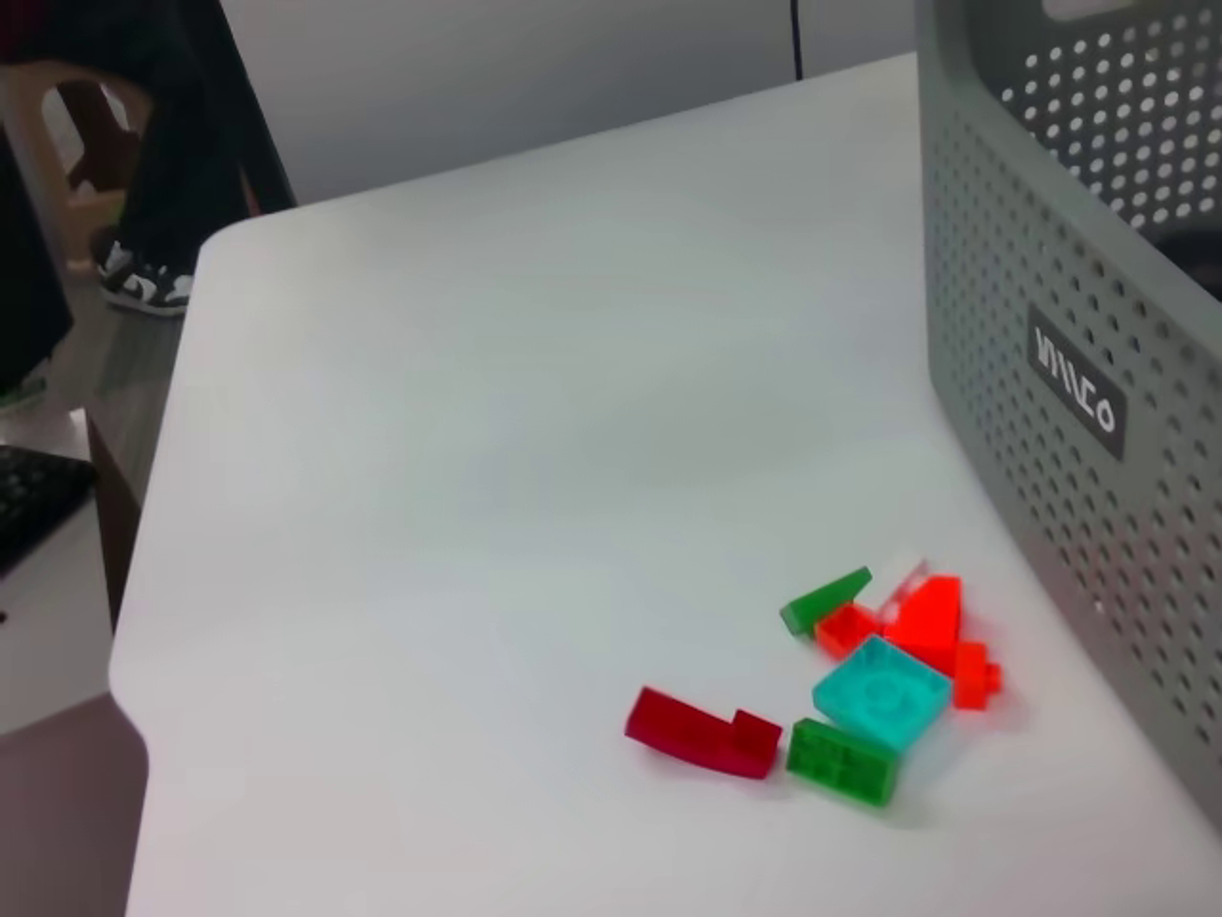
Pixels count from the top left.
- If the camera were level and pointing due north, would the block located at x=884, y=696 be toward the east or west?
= east
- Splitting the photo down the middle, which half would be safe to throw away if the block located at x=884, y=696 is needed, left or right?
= left
